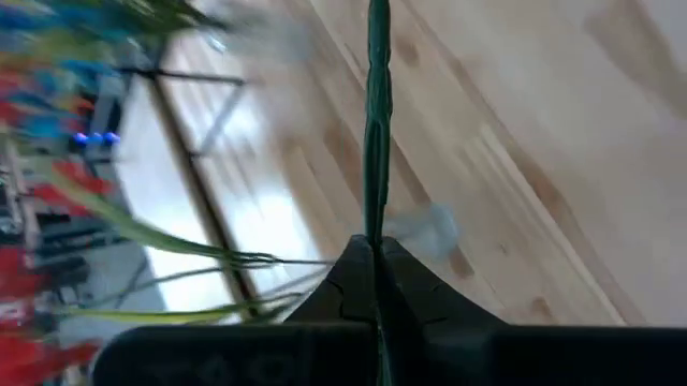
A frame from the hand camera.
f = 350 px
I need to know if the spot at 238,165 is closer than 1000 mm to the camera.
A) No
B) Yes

B

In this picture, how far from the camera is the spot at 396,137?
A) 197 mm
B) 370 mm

B

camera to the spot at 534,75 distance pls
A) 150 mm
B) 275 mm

B

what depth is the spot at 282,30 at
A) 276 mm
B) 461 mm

B

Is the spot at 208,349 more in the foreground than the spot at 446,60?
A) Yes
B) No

A

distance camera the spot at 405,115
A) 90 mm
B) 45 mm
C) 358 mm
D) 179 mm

C

